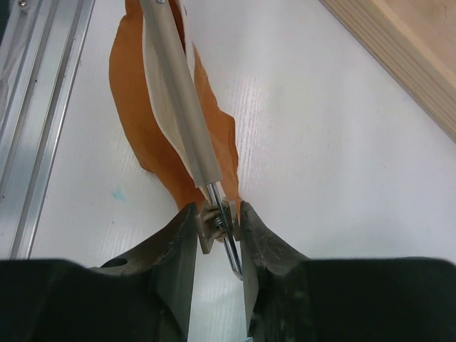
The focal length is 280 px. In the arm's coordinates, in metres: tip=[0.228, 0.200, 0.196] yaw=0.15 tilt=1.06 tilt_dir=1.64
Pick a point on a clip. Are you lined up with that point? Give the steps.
Clip: at (212, 221)
Where the gripper would land if it went straight down: (219, 209)
Offset right in the image ≈ -0.004 m
Offset up in the image ≈ -0.006 m
Image right, in the arm's axes = (cos(yaw), sin(yaw)) = (cos(0.15), sin(0.15)) = (0.989, 0.149)
Image up, in the arm's axes = (-sin(yaw), cos(yaw)) = (-0.149, 0.989)
Move = offset right × image right + offset up × image up = -0.004 × (0.989, 0.149) + (-0.006) × (-0.149, 0.989) = (-0.003, -0.007) m
New position = tip + move = (0.228, 0.200) + (-0.003, -0.007) = (0.225, 0.193) m
Length of the move = √((-0.003)² + (-0.007)²) = 0.008 m
Lined up (within 0.02 m)? 0.008 < 0.02, so yes
